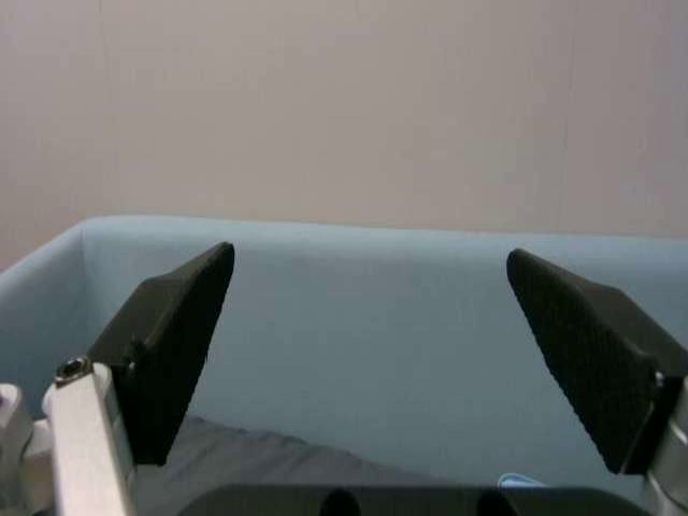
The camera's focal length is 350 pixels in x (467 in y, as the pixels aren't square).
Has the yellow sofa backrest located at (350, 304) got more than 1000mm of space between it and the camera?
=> Not found
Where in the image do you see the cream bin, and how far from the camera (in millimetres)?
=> Cream bin not visible
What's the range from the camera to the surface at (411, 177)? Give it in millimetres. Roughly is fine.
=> About 772mm
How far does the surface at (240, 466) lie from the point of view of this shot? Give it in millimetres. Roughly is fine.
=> About 772mm
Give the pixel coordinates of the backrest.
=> (366, 324)
